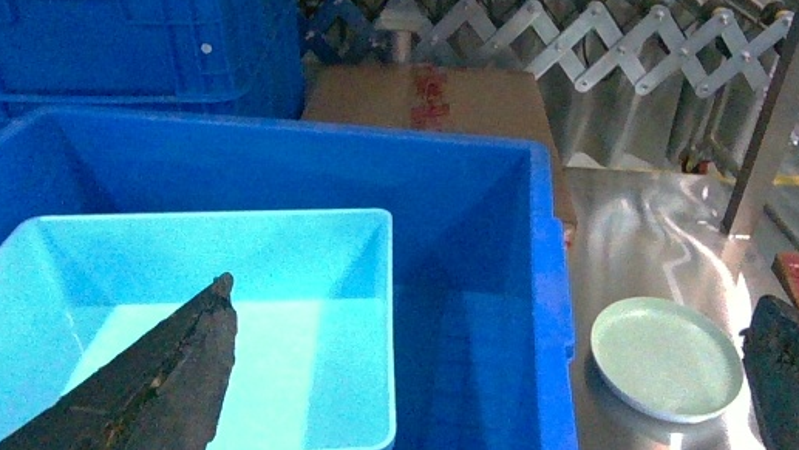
- left or right of the gripper, the tub? Tell me briefly.
- Relative to my fingers, the tub is on my left.
